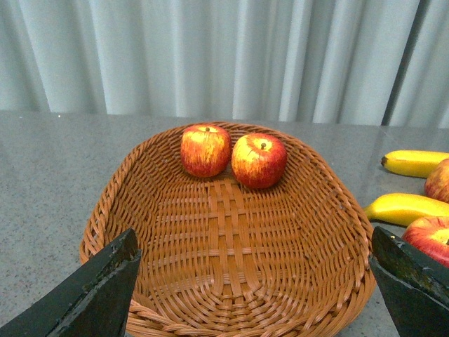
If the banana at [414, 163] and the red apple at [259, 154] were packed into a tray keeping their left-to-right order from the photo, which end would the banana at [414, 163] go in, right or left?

right

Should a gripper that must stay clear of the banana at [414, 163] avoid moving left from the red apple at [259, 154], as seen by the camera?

no

